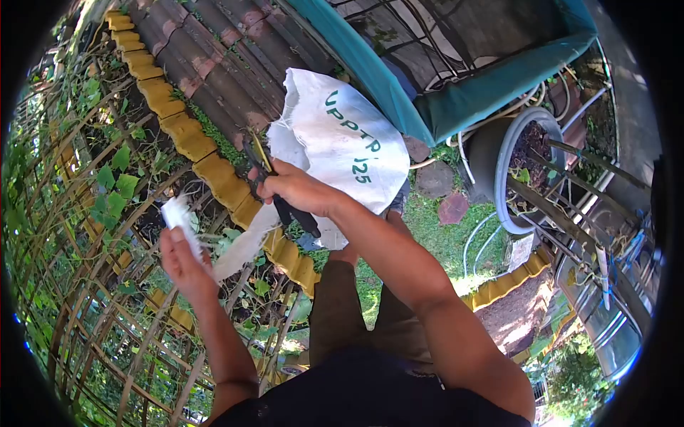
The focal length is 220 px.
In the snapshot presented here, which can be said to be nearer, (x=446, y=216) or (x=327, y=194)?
(x=327, y=194)

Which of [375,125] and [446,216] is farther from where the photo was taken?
[446,216]

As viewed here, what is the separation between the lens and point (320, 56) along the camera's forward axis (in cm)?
73.7

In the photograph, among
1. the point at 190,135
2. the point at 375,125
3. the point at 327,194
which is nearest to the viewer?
the point at 327,194

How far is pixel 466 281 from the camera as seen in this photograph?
4.607 feet

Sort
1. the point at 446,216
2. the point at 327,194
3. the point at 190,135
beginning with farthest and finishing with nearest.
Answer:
1. the point at 446,216
2. the point at 190,135
3. the point at 327,194

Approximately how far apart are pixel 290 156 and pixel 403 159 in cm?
35.2

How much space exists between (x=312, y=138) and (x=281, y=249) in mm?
906

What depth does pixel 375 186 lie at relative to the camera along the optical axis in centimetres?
60.2

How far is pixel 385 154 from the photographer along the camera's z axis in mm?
626

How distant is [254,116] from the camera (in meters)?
0.886

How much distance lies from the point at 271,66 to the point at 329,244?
0.782 m

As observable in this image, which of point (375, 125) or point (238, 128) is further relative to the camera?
point (238, 128)

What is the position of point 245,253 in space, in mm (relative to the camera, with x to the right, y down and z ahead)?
(-158, 79, 364)

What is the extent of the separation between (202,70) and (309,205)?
3.178 feet

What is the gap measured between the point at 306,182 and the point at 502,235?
4.851ft

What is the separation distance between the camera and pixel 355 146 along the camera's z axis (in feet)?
1.593

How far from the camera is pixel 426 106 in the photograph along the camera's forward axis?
1.814ft

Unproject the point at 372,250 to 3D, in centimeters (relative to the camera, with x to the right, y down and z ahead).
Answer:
(5.4, 5.9, 30.3)

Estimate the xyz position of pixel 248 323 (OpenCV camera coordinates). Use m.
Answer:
(-0.399, 0.532, 0.858)

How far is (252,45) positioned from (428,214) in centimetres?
123.5

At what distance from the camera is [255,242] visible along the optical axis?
16.20 inches

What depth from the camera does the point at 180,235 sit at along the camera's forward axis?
0.754 ft
